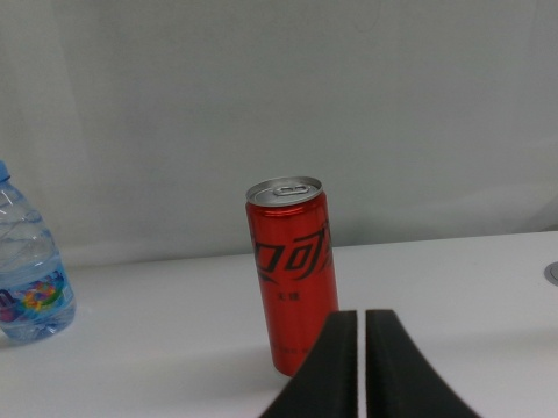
To measure how far the red soda can at (x=286, y=204) is from the gripper, holding the tape's zero end at the gripper, which way would the tape run as seen from the camera, right or left?
Left.

After img = np.flipud(img), which side of the blue-capped bottle at (x=20, y=268) is the red soda can at (x=286, y=204) on, right or left?
Right.

Which border of the frame, right or left, lies nearest the blue-capped bottle at (x=20, y=268)?
Left.

